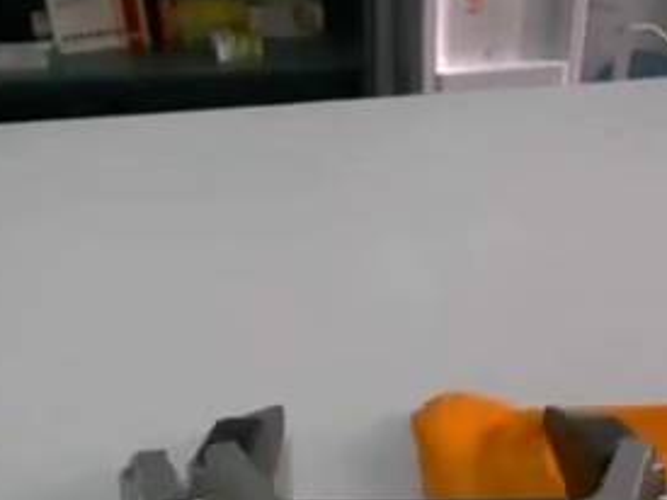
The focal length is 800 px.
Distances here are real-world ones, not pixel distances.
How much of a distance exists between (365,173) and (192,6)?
131.4cm

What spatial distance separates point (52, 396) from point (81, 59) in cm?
138.7

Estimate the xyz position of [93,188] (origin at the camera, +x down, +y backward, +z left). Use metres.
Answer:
(-0.028, -0.369, 0.109)

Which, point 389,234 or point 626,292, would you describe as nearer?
point 626,292

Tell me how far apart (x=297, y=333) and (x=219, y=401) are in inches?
1.51

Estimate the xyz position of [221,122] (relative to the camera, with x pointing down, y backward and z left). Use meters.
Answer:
(-0.067, -0.421, 0.058)

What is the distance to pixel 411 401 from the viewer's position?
0.243 m

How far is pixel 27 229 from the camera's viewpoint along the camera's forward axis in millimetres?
342

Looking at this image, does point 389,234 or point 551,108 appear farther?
point 551,108

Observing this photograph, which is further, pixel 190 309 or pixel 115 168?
pixel 115 168

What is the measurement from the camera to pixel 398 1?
57.32 inches

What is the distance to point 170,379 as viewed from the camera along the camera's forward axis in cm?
25.8

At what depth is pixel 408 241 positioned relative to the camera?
0.316 m

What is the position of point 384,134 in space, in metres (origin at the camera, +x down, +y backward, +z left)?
(-0.058, -0.399, -0.026)

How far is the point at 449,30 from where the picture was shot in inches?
54.24

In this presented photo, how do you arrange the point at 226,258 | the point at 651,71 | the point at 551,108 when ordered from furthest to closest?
the point at 651,71
the point at 551,108
the point at 226,258

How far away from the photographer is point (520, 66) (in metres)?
1.410

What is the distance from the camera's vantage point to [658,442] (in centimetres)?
22.2

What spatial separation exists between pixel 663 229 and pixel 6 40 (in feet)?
5.325

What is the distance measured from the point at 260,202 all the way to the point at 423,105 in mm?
124

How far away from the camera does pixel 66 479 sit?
227mm

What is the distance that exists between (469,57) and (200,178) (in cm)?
112.2

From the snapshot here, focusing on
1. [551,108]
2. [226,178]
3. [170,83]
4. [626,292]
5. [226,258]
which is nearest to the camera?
[626,292]
